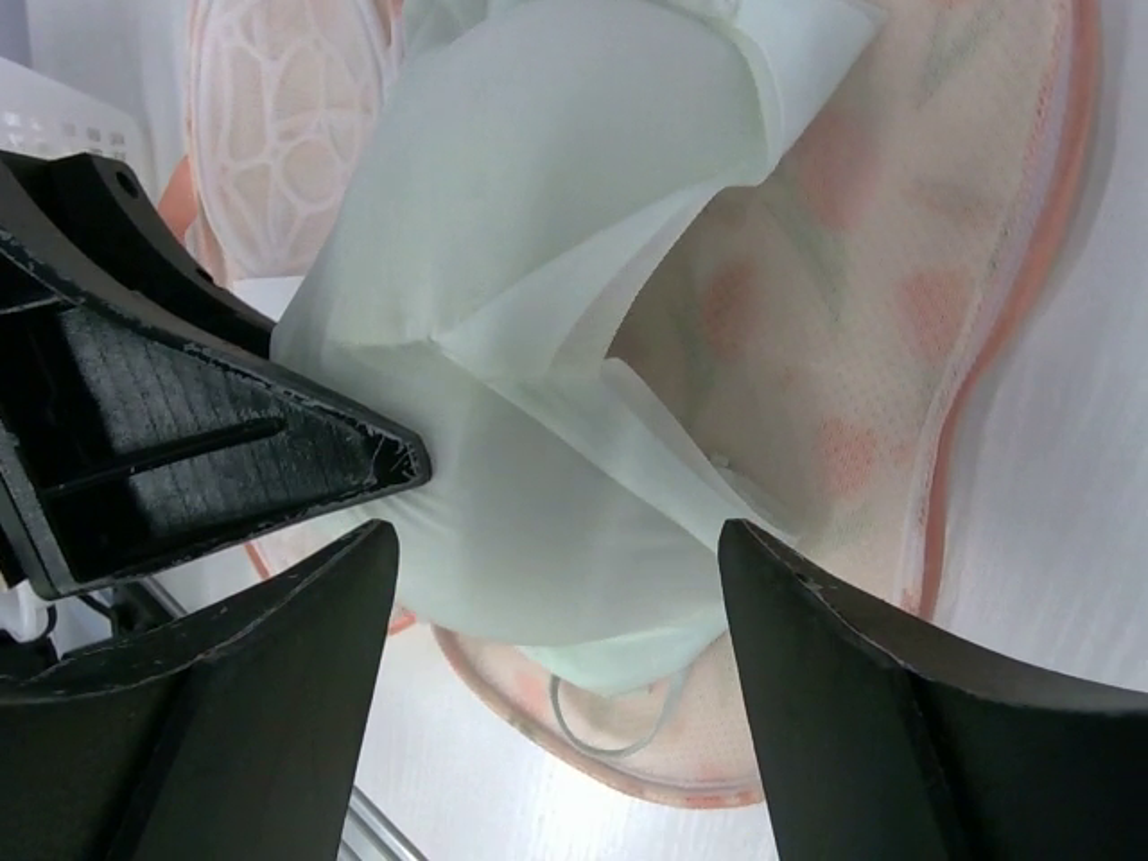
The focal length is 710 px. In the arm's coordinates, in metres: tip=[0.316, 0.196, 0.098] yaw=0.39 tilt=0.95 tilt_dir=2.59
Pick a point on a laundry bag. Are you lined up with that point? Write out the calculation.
Laundry bag: pixel (861, 305)
Where the gripper would land if lowered vertically: (620, 509)
Offset right in the image ≈ 0.036 m
Offset up in the image ≈ 0.049 m
Image right, in the arm's axes = (cos(yaw), sin(yaw)) = (cos(0.39), sin(0.39)) = (0.925, 0.380)
Image up, in the arm's axes = (-sin(yaw), cos(yaw)) = (-0.380, 0.925)
Move = offset right · image right + offset up · image up = 0.036 · (0.925, 0.380) + 0.049 · (-0.380, 0.925) = (0.015, 0.059) m
New position = tip + move = (0.316, 0.196) + (0.015, 0.059) = (0.331, 0.255) m
Length of the move = √(0.015² + 0.059²) = 0.061 m
Lined up (within 0.02 m)? 0.061 ≥ 0.02, so no
